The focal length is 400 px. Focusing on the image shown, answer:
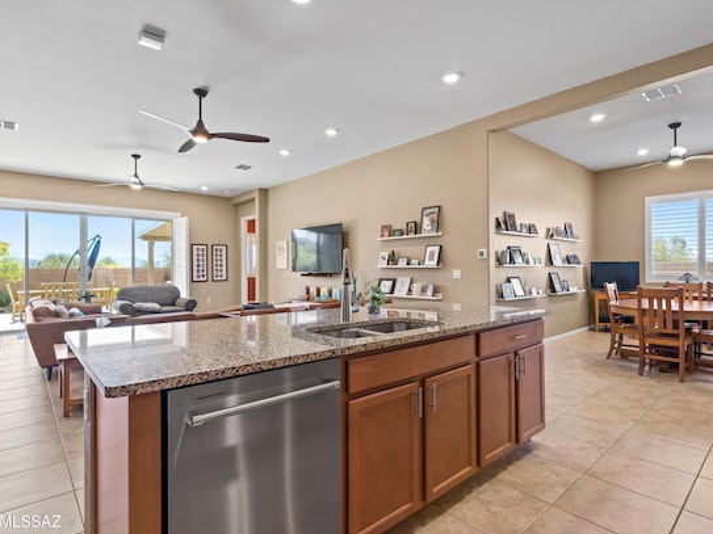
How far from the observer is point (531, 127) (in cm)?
505

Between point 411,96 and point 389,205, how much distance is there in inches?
80.3

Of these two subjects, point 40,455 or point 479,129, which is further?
point 479,129

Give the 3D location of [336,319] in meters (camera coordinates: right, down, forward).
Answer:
(-0.11, 0.30, 2.30)

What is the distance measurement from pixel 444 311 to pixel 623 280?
554 centimetres

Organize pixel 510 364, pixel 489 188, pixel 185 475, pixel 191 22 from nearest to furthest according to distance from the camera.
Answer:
pixel 185 475 < pixel 510 364 < pixel 191 22 < pixel 489 188

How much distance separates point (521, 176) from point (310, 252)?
3.74 metres

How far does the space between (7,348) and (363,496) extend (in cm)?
679

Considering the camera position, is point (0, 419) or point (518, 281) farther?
point (518, 281)

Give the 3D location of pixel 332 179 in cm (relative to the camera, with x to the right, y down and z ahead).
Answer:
(-41, -154, 702)

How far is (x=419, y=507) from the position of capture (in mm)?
1792

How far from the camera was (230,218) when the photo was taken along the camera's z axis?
32.2ft

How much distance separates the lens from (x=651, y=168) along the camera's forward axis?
261 inches

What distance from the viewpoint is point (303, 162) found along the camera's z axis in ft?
21.8

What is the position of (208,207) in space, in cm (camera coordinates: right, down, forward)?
(-346, -138, 946)

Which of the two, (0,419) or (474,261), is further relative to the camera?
(474,261)

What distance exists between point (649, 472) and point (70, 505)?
3.12 m

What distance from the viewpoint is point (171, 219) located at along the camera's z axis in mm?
9036

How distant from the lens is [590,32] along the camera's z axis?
2.95 metres

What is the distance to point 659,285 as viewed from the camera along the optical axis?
6558mm

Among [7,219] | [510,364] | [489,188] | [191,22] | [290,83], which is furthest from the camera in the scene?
[7,219]

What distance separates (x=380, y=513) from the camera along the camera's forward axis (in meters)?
1.63

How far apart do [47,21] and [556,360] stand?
5797mm
